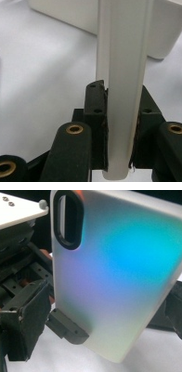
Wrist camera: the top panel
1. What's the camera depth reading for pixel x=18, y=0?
Depth: 38.9 centimetres.
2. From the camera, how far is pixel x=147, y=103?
I'd say 9.0 centimetres.
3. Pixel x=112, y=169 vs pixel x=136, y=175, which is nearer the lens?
Pixel x=112, y=169 is nearer.
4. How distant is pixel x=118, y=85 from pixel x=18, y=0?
Around 39.4 centimetres.
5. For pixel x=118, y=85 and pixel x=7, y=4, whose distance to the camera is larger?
I think pixel x=7, y=4.
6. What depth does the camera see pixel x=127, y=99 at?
Close to 7.1 centimetres.
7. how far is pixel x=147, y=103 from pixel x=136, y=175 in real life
I get 13.3 centimetres.
